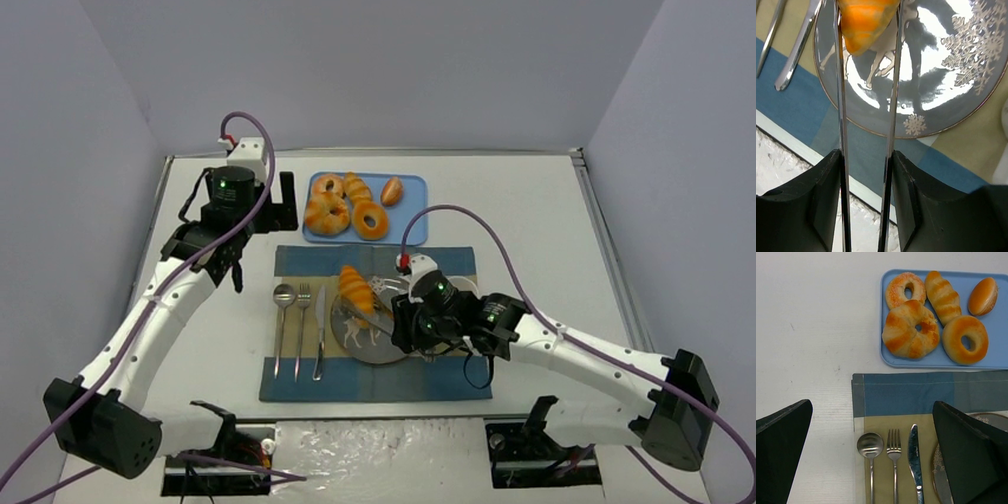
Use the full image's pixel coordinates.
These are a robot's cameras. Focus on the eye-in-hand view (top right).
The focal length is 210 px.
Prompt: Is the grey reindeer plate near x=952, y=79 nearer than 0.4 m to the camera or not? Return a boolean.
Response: true

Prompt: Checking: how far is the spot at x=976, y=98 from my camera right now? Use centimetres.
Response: Estimated at 22.2 cm.

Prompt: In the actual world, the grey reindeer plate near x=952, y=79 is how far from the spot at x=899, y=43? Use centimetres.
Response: I'd say 7.0 cm.

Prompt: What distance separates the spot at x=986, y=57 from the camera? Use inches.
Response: Close to 8.5 in.

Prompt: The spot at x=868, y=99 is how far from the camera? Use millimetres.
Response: That's 254 mm.

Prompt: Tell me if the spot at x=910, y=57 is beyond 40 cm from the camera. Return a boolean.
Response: false

